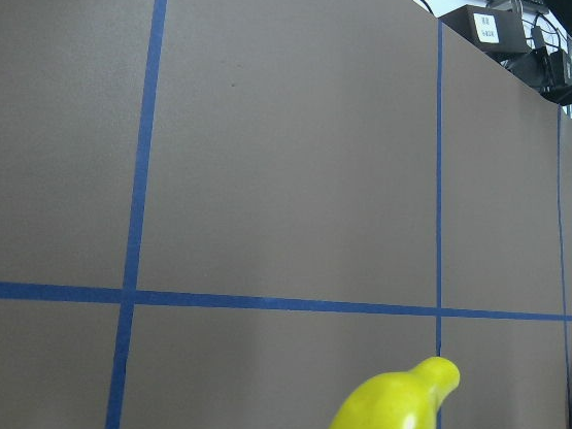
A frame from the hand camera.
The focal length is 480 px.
The range from the camera to the point at (250,402) is 40 centimeters.
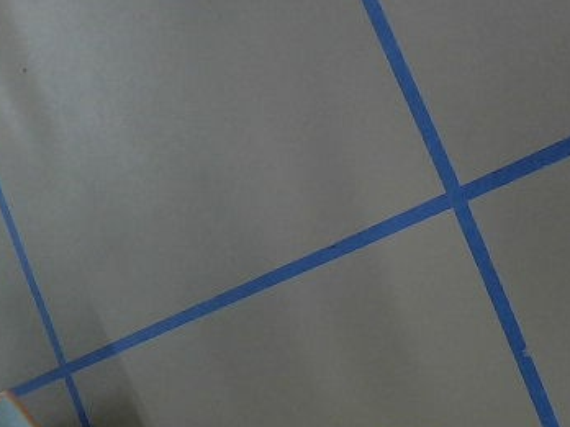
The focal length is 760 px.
The range from the camera to the point at (385,421) is 50 centimeters.
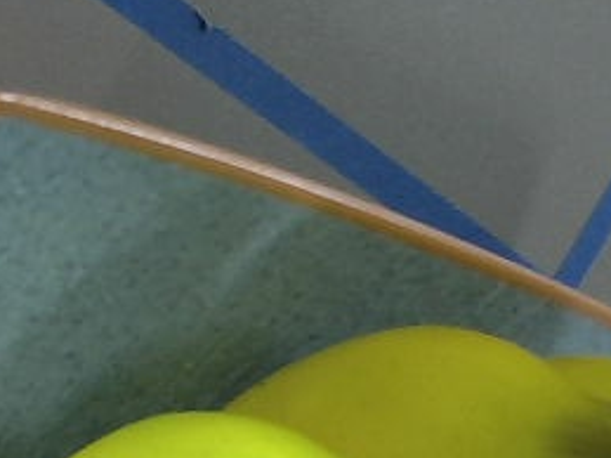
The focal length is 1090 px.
The range from the camera to the point at (362,298) is 20 centimeters.
